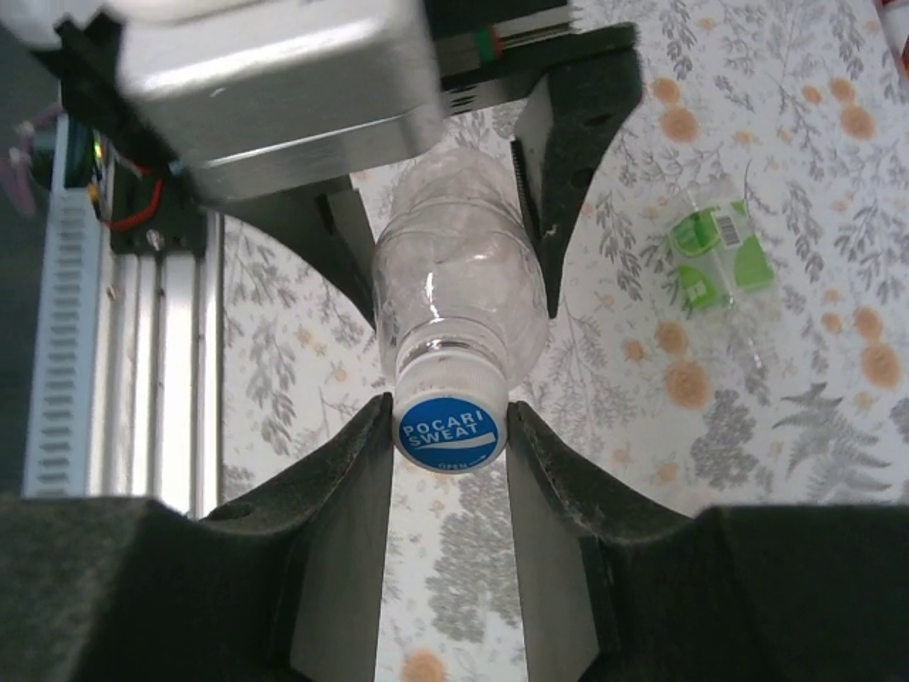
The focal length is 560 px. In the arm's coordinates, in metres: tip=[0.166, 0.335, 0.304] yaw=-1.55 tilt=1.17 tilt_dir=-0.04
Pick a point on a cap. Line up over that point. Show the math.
Cap: pixel (449, 429)
Spot straight below the gripper: (450, 410)
Offset right in the picture ≈ -0.001 m
Offset up in the picture ≈ -0.007 m
Picture right, in the arm's axes = (cos(yaw), sin(yaw)) = (cos(-1.55), sin(-1.55)) = (0.021, -1.000)
Picture up, in the arm's axes = (-sin(yaw), cos(yaw)) = (1.000, 0.021)
Move = offset right × picture right + offset up × picture up = -0.001 × (0.021, -1.000) + (-0.007) × (1.000, 0.021) = (-0.007, 0.001) m
Goal = tip + move = (0.166, 0.335) + (-0.007, 0.001) = (0.159, 0.336) m
Distance to move = √((-0.007)² + 0.001²) = 0.007 m
Already lined up (within 0.02 m)? 0.007 < 0.02, so yes
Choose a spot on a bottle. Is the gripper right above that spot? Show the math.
Bottle: pixel (462, 323)
Spot straight below the gripper: (450, 410)
Offset right in the picture ≈ 0.005 m
Offset up in the picture ≈ 0.027 m
Picture right, in the arm's axes = (cos(yaw), sin(yaw)) = (cos(-1.55), sin(-1.55)) = (0.021, -1.000)
Picture up, in the arm's axes = (-sin(yaw), cos(yaw)) = (1.000, 0.021)
Move = offset right × picture right + offset up × picture up = 0.005 × (0.021, -1.000) + 0.027 × (1.000, 0.021) = (0.027, -0.004) m
Goal = tip + move = (0.166, 0.335) + (0.027, -0.004) = (0.193, 0.331) m
Distance to move = √(0.027² + (-0.004)²) = 0.027 m
Lined up (within 0.02 m)? 0.027 ≥ 0.02, so no
